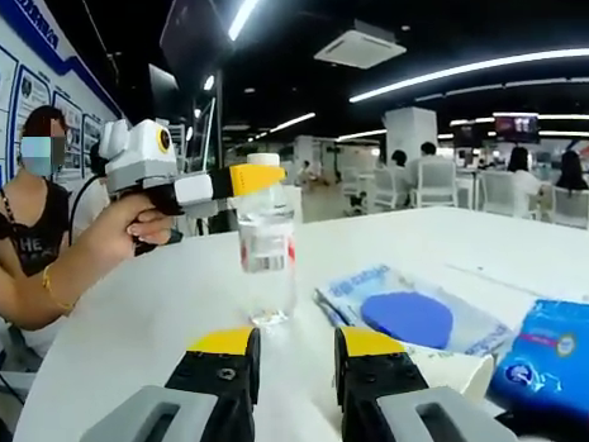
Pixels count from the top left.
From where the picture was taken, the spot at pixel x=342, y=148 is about 515 centimetres away.
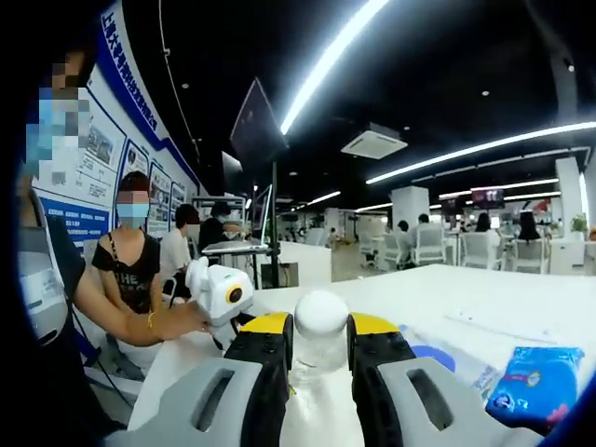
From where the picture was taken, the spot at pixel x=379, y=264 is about 390 centimetres away.
